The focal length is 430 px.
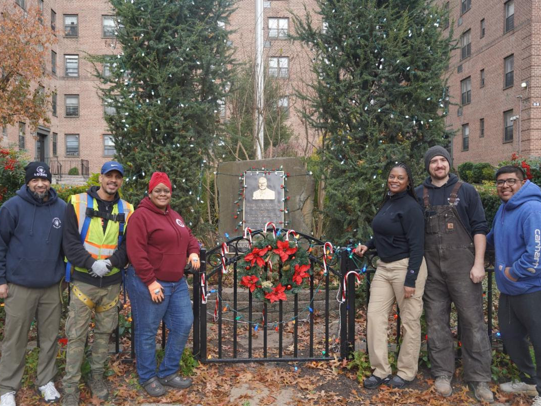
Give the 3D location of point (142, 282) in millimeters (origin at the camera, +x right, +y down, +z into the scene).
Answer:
(-1063, 664, 3528)

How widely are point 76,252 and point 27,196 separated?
2.16 ft

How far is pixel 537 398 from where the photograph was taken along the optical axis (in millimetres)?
3440

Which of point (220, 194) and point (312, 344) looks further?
point (220, 194)

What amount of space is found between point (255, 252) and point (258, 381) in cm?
120

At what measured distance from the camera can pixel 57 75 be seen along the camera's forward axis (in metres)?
29.6

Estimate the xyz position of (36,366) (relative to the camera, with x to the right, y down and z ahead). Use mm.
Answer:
(-2123, 1485, 3842)

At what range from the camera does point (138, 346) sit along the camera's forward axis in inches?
144

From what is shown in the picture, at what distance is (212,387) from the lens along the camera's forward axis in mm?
3855

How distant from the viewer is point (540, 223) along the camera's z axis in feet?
10.9

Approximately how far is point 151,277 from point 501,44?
2438 cm

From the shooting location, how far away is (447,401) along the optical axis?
3627 mm

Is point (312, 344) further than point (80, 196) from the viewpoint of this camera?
Yes

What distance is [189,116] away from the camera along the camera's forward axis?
300 inches

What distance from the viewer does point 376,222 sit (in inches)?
150

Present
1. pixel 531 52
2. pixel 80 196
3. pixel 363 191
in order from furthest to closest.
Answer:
pixel 531 52
pixel 363 191
pixel 80 196

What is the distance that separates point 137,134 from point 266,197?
2549 millimetres

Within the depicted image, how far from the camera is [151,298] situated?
354 cm

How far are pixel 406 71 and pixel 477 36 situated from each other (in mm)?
21620

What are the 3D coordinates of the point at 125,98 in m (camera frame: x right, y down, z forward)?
(-2.46, -1.77, 7.20)

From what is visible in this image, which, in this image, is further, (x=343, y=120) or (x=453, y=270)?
(x=343, y=120)

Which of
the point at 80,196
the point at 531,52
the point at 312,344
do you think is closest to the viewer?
the point at 80,196

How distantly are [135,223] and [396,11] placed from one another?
573 cm
